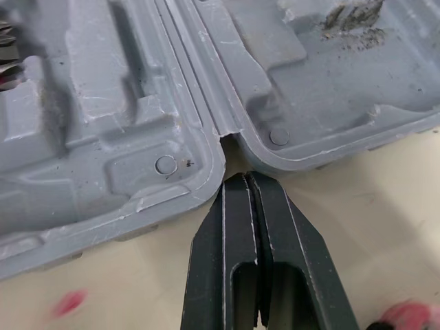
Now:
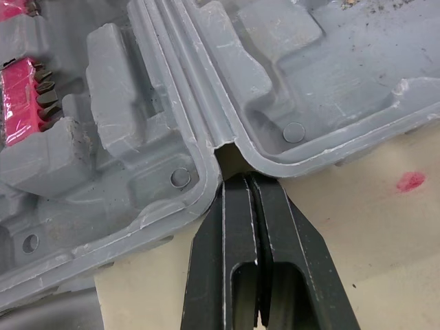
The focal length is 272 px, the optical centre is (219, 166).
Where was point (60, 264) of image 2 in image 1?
moved
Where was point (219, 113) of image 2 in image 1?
moved
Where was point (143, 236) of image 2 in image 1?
moved
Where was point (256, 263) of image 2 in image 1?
on the gripper
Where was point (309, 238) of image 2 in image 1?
on the gripper
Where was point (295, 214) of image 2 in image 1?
on the gripper
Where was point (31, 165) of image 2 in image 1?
out of view
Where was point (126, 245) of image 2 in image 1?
moved
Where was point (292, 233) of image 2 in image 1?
on the gripper
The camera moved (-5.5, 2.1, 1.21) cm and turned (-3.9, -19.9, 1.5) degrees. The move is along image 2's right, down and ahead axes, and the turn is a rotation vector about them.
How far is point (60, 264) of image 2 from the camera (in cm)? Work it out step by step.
Same point in image 1: it moved, so can't triangulate
Depth by eye ≈ 8.2 cm
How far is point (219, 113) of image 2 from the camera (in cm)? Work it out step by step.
Same point in image 1: it moved, so can't triangulate
Depth by eye ≈ 8.6 cm
